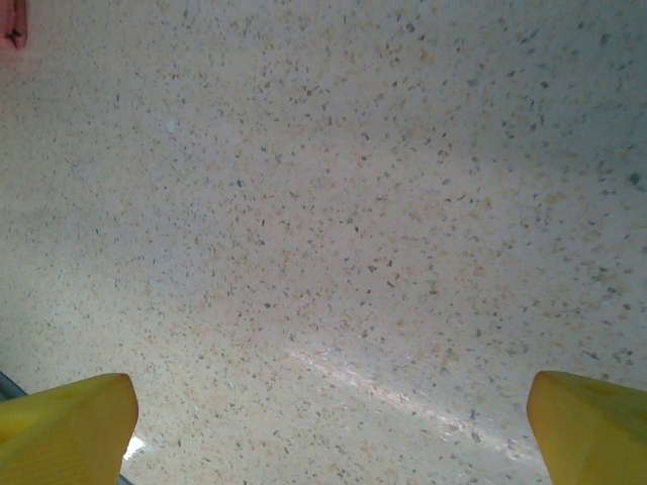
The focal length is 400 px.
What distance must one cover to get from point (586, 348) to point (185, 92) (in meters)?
0.26

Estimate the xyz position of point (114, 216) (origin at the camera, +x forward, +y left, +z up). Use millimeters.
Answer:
(301, 161, 23)

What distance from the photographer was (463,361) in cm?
17.7

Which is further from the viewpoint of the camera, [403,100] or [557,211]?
[403,100]

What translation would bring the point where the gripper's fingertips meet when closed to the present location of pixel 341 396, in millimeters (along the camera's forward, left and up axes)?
(118, -7, -46)

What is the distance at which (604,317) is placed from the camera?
15.0cm

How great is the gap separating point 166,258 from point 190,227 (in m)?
0.03

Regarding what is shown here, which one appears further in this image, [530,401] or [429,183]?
[429,183]

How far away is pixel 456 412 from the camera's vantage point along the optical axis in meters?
0.18

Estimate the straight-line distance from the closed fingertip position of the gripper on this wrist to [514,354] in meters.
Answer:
0.11

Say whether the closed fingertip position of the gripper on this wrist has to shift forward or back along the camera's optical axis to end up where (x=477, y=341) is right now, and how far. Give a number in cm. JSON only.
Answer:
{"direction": "forward", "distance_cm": 8.1}

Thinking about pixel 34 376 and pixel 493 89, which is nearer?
pixel 493 89

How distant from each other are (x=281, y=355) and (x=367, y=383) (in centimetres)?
5.5

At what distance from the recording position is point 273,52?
21.8cm

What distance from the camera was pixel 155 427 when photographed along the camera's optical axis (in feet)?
0.97

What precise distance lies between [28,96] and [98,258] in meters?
0.17

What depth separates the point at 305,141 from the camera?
0.692 ft

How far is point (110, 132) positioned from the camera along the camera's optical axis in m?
0.30

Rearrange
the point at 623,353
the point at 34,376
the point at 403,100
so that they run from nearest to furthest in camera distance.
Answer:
the point at 623,353 < the point at 403,100 < the point at 34,376

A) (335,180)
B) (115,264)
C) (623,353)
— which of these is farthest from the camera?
(115,264)

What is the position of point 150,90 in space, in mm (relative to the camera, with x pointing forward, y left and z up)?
(271, 121, 108)

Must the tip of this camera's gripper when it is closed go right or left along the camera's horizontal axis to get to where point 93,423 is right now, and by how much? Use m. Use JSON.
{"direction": "left", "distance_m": 0.048}

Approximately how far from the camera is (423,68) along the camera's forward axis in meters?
0.18

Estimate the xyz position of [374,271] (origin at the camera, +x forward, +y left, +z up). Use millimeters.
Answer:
(196, -24, -12)

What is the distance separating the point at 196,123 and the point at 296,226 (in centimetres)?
10.0

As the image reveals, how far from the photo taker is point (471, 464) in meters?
0.18

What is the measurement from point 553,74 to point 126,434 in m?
0.18
